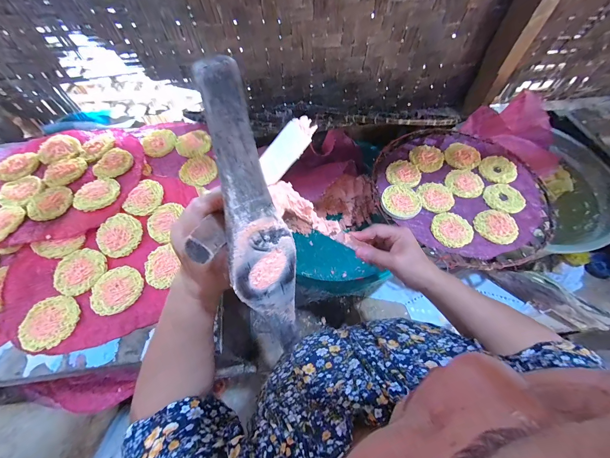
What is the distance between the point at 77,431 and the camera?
0.898 m

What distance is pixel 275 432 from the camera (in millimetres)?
221

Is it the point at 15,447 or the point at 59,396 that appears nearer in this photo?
the point at 59,396

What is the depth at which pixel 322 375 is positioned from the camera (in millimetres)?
292

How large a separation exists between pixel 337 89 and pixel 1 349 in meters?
0.920

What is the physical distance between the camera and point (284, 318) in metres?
0.276

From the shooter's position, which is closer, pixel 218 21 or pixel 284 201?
pixel 284 201

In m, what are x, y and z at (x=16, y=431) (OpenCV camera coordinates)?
(-0.816, 0.572, 0.733)

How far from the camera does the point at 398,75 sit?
761mm

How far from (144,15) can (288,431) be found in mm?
860

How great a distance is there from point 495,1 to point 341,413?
2.990ft

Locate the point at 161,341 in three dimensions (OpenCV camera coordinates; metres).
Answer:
(-0.153, 0.120, 0.277)

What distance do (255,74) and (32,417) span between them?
1204 millimetres

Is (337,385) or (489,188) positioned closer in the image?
(337,385)

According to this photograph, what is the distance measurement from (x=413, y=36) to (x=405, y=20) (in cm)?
5.1

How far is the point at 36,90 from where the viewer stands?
753mm

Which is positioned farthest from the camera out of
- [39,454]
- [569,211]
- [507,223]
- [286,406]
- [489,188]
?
[39,454]

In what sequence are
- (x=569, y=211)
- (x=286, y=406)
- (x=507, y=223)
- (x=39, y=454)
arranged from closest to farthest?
(x=286, y=406) < (x=507, y=223) < (x=569, y=211) < (x=39, y=454)

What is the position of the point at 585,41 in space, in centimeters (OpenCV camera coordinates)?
(78.3, -52.1, 72.3)

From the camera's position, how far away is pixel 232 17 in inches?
24.09

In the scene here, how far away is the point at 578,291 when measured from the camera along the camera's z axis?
62.3 cm

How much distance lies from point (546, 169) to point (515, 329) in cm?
61.3

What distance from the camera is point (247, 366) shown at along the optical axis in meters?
0.583
